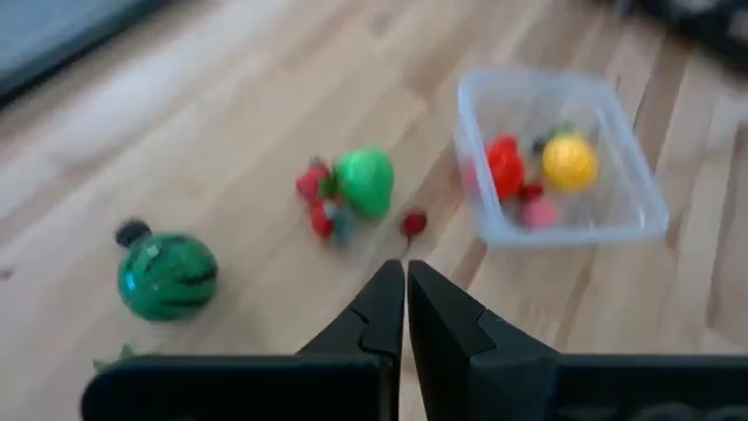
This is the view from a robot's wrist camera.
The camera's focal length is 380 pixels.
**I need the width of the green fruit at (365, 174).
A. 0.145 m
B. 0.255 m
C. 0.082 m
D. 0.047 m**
D

